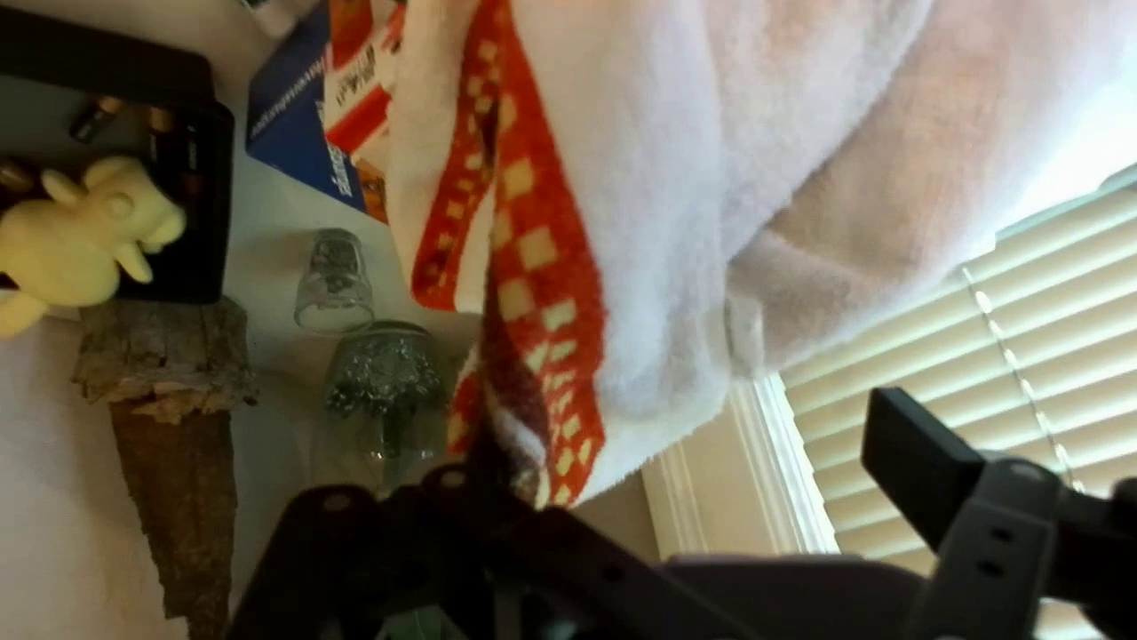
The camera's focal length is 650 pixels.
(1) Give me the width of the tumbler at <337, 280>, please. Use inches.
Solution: approx. 1.8 in
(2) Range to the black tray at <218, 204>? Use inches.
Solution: approx. 13.8 in
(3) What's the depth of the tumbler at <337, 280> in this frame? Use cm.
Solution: approx. 43.7 cm
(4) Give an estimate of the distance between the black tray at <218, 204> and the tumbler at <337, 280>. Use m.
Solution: approx. 0.098 m
